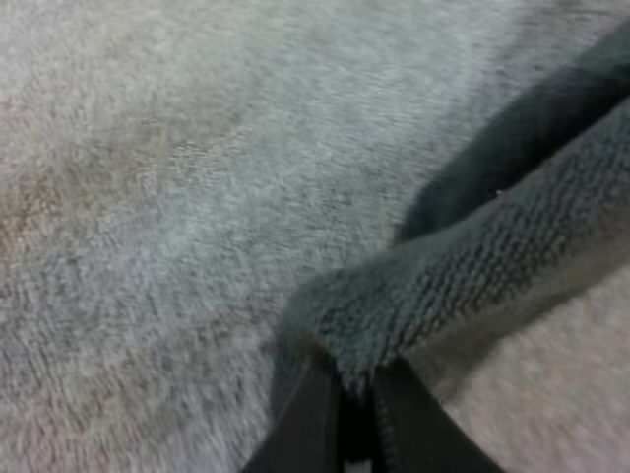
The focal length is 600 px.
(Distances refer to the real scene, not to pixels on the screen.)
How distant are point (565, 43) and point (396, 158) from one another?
89mm

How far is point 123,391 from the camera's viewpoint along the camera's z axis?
200mm

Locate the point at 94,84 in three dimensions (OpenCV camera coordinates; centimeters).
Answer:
(-8.3, -5.8, 21.5)

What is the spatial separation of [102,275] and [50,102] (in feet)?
0.209

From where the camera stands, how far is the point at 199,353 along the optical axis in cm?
20.7

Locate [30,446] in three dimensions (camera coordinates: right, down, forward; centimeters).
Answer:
(-9.5, 6.3, 19.2)

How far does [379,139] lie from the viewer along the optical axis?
0.231 metres

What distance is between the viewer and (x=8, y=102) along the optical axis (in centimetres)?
20.9

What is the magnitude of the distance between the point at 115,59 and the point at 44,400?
0.120 metres

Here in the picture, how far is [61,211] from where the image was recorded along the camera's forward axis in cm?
20.6

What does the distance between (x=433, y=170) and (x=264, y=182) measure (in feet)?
0.210

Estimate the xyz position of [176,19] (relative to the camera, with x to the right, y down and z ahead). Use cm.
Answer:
(-5.6, -8.5, 22.4)

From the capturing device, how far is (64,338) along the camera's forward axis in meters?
0.199

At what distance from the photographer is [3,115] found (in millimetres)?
208

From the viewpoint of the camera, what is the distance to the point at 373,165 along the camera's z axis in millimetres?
229

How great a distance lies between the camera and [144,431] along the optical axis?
0.199m

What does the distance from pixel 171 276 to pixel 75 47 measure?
0.089m
